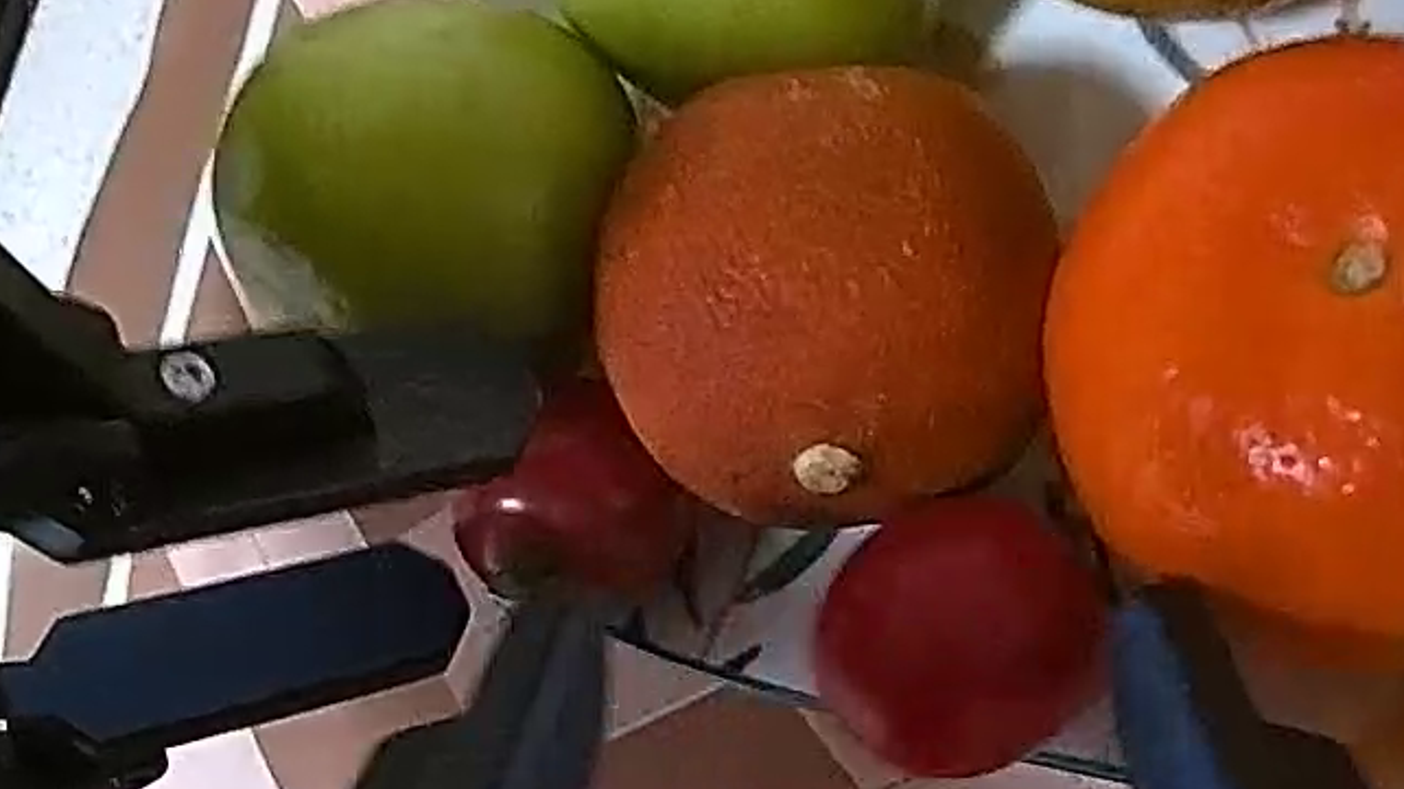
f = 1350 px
Quick check: width of the stemmed red fruit at 967,623? Round it.
=> around 3 cm
